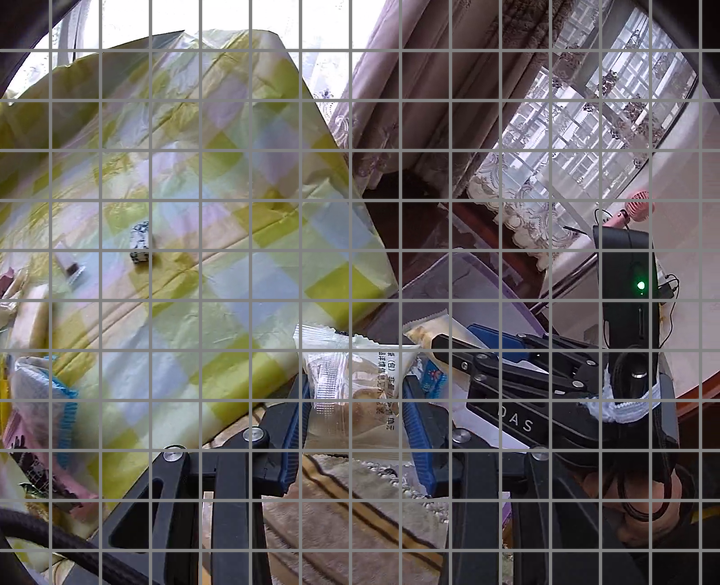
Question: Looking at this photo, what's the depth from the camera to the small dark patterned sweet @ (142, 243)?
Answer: Looks like 0.177m.

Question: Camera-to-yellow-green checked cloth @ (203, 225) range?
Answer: The camera is 0.219m from the yellow-green checked cloth @ (203, 225).

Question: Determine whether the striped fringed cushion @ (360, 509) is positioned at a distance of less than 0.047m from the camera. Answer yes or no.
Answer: no

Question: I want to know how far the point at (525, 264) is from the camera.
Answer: The camera is 1.490m from the point at (525, 264).

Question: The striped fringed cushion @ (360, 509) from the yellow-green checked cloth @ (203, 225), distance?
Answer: Somewhere around 0.251m.

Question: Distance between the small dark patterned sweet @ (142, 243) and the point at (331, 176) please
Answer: Just about 0.185m.

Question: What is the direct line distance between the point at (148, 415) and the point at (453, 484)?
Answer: Close to 0.181m.

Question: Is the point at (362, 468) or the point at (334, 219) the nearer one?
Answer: Closer: the point at (362, 468)

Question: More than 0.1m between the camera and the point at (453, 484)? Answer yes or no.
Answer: no

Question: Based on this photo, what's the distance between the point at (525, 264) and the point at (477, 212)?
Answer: Roughly 0.450m.

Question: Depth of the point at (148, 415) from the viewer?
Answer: Close to 0.136m.

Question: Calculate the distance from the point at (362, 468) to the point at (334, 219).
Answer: approx 0.211m

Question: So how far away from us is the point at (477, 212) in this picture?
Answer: It's about 1.561m away.

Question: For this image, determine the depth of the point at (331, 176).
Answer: Estimated at 0.246m.

